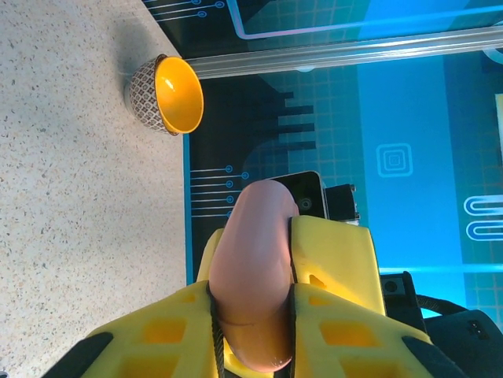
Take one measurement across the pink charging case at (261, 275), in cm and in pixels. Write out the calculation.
Real span ≈ 2.3 cm
Edges: (209, 273), (292, 277)
Apparent span = √((292 - 209)² + (277 - 273)²) = 83 px
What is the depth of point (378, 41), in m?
0.689
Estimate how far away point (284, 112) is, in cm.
73.6
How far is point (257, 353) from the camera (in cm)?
7.9
